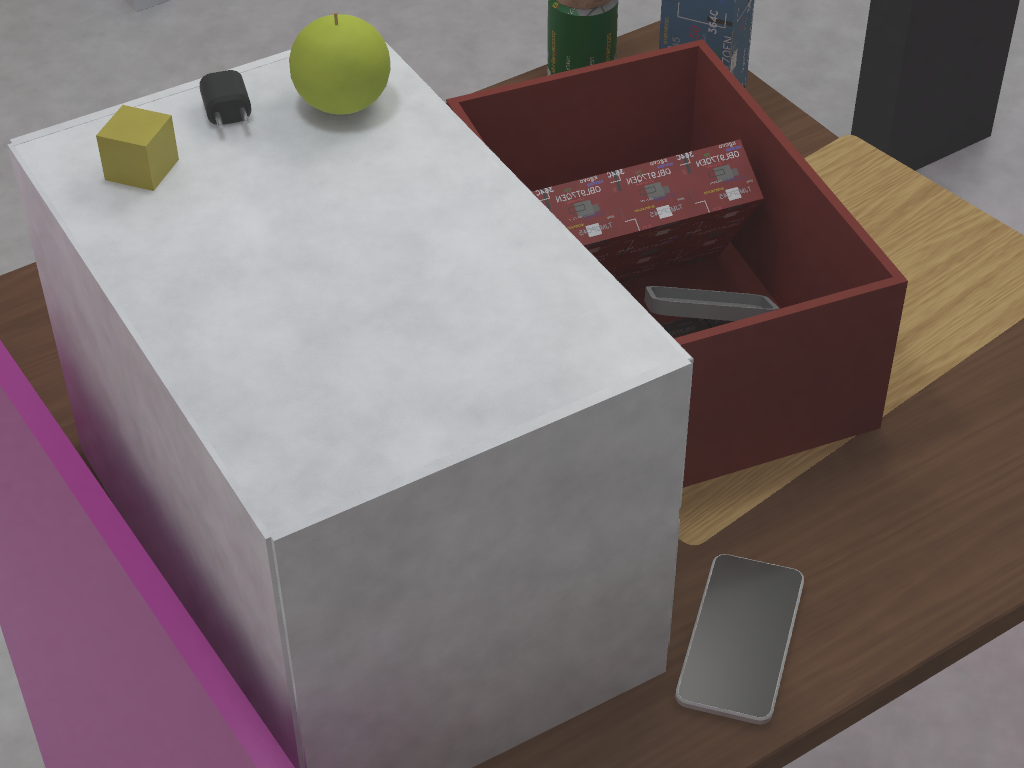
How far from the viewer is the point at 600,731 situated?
1.380 m

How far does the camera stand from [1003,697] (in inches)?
99.79

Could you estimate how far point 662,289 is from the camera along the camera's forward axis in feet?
5.296

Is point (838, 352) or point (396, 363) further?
point (838, 352)

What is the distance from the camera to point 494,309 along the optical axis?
4.044 feet

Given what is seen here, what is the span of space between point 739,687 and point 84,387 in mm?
566

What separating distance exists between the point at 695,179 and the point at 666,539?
444 mm

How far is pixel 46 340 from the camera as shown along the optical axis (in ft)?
5.571

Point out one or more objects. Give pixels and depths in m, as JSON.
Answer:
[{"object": "plug", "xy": [225, 98], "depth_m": 1.369}, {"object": "tray", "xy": [706, 308], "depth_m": 1.526}]

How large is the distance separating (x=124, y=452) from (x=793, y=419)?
55.5 centimetres

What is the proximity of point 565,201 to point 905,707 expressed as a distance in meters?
1.205

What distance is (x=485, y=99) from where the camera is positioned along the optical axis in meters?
1.684

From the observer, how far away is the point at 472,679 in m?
1.285

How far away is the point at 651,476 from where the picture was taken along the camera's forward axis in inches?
49.12

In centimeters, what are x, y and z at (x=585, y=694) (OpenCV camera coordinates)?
(5.5, 23.3, 137.8)

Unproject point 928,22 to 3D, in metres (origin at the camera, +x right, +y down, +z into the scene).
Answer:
(0.713, -0.619, 3.144)

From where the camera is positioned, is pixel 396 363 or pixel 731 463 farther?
pixel 731 463

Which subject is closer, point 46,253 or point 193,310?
point 193,310
